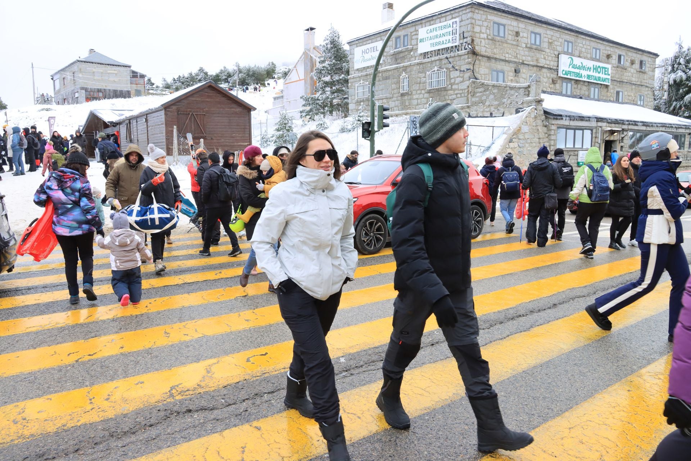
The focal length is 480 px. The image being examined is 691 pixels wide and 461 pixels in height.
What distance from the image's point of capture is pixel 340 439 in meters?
2.69

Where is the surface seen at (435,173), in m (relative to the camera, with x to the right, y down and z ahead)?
(0.53, -0.34, 2.82)

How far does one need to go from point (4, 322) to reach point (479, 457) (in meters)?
5.43

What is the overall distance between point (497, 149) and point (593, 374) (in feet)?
69.0

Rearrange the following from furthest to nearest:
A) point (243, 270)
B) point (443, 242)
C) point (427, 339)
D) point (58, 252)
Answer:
point (58, 252) > point (243, 270) > point (427, 339) > point (443, 242)

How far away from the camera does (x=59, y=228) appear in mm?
5828

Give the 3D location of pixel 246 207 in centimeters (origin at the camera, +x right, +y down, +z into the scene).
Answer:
(-148, -34, 712)

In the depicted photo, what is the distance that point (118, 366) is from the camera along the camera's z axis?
168 inches

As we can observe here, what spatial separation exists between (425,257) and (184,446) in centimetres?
194

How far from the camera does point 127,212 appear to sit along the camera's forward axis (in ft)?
23.9

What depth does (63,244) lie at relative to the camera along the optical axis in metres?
5.94

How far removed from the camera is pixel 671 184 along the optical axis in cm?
454

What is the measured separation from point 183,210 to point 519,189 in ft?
26.0

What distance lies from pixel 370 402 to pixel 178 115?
2949cm

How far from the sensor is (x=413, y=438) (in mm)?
3062

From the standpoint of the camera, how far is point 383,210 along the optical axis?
29.3 ft

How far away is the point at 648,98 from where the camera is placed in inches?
1738

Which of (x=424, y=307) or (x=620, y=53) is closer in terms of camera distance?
(x=424, y=307)

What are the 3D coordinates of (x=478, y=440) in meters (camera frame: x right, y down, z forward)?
(0.81, 1.28, 2.92)

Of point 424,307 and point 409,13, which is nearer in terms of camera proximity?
point 424,307

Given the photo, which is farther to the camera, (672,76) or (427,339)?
(672,76)

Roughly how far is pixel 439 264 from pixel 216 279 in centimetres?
522

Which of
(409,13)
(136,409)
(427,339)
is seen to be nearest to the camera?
(136,409)
